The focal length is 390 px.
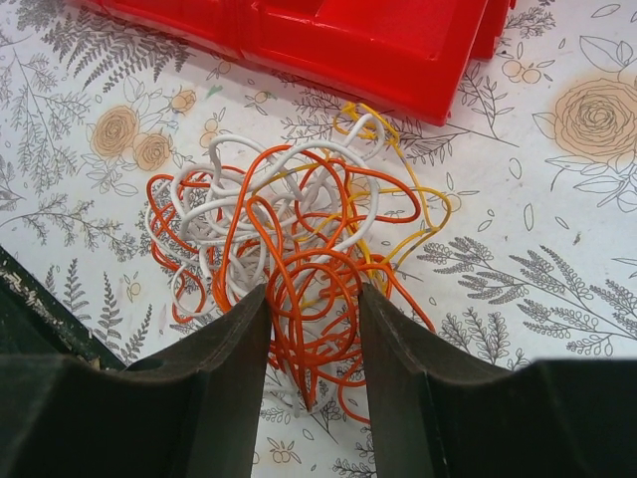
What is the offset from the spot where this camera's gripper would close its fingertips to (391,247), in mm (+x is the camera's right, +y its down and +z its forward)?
(37, -17, 45)

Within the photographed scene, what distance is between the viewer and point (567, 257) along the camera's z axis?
6.69 inches

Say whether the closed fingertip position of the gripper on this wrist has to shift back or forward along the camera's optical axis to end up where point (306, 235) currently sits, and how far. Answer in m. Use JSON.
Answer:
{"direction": "forward", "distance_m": 0.037}

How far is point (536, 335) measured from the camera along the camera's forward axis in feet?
0.547

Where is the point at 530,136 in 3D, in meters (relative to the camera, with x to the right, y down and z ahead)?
(0.102, -0.051, 0.186)

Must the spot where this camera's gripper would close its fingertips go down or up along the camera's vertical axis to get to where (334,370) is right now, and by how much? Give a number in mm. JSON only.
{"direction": "down", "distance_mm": 42}

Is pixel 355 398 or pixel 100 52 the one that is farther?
pixel 100 52

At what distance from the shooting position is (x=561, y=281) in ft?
0.553

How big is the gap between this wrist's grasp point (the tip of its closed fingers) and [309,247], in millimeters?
45

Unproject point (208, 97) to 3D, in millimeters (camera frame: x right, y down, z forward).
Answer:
(-72, -95, 253)

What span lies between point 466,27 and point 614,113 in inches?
3.47

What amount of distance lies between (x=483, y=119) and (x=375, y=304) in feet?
0.421

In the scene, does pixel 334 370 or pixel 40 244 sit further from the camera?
pixel 40 244

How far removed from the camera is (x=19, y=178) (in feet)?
0.955

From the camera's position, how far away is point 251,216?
15.2cm

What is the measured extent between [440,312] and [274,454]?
106mm

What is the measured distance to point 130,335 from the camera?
0.229 metres

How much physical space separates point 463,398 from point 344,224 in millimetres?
125

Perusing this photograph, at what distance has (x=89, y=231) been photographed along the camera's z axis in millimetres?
258

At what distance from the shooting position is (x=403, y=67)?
0.169 meters

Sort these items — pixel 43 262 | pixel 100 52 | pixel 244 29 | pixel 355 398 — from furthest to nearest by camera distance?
pixel 100 52, pixel 43 262, pixel 244 29, pixel 355 398

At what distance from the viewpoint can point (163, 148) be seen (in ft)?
0.835

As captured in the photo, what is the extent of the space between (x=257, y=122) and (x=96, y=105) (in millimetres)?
138

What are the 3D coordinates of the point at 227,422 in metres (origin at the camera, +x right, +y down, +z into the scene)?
(-0.018, 0.036, 0.078)

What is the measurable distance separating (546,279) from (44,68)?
38.6cm

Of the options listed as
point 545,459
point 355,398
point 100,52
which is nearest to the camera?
point 545,459

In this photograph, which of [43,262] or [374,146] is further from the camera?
[43,262]
